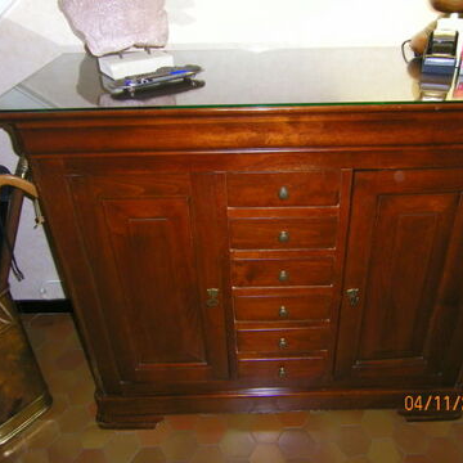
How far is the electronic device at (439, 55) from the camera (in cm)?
122.2
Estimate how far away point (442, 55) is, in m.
1.19
